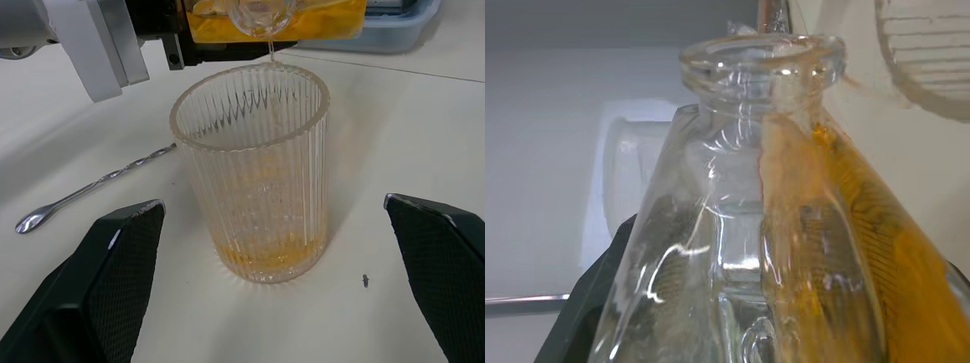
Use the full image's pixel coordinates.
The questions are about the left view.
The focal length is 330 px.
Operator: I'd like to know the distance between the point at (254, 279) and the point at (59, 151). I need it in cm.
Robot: Taking depth into account, the point at (254, 279) and the point at (59, 151) are 23.5 cm apart.
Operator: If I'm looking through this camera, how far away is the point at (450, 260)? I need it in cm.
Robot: The point at (450, 260) appears at a camera distance of 7.1 cm.
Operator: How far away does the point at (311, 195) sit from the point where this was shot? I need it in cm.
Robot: The point at (311, 195) is at a depth of 14.8 cm.
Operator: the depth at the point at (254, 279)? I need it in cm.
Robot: From the viewpoint of this photo, the point at (254, 279) is 18.0 cm away.
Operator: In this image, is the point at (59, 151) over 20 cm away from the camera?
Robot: yes
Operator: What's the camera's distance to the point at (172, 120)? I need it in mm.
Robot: Seen from the camera, the point at (172, 120) lies at a depth of 141 mm.
